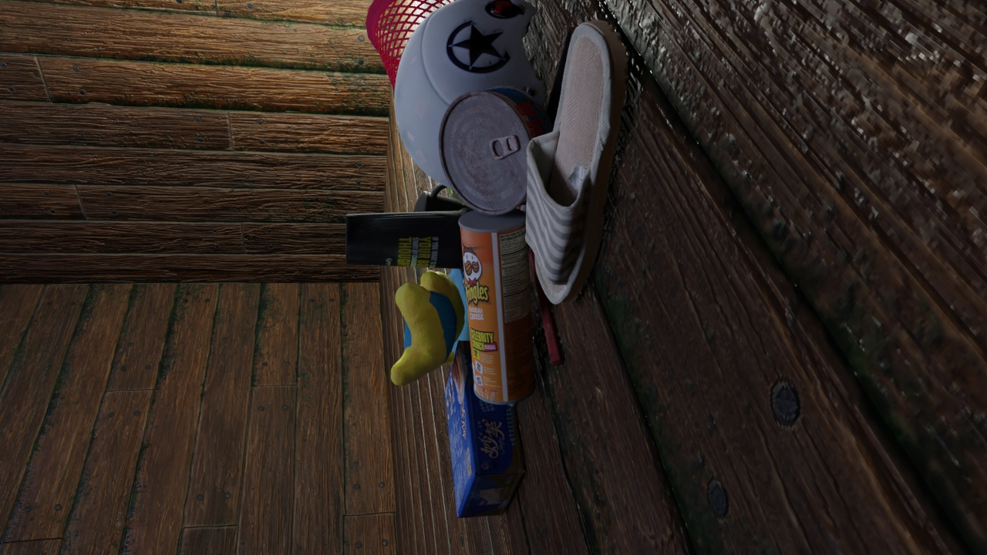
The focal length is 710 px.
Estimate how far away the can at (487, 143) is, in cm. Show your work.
Opposite edges: (496, 87), (496, 215)
Real size across the line of sight ≈ 13.6 cm
Size in the image = 215 - 87 = 128 px
Depth = focal length · real size / size in the image = 710 · 13.6 / 128 = 75.4 cm
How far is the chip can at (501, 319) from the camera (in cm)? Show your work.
Opposite edges: (492, 215), (507, 403)
Real size across the line of sight ≈ 21.4 cm
Size in the image = √((507 - 492)² + (403 - 215)²) = 189 px
Depth = focal length · real size / size in the image = 710 · 21.4 / 189 = 80.4 cm
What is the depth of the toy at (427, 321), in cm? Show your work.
Opposite edges: (427, 270), (420, 378)
Real size across the line of sight ≈ 15.6 cm
Size in the image = √((427 - 420)² + (378 - 270)²) = 108 px
Depth = focal length · real size / size in the image = 710 · 15.6 / 108 = 102.6 cm
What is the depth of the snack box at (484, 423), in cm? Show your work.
Opposite edges: (465, 341), (483, 516)
Real size across the line of sight ≈ 24.9 cm
Size in the image = √((483 - 465)² + (516 - 341)²) = 176 px
Depth = focal length · real size / size in the image = 710 · 24.9 / 176 = 100.4 cm
